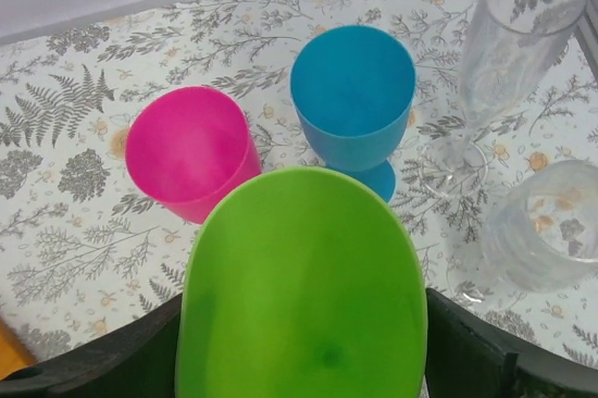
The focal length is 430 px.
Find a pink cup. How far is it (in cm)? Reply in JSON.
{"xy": [190, 146], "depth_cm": 32.9}
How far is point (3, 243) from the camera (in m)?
0.46
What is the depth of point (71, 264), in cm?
44.0
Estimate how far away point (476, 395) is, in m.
0.09
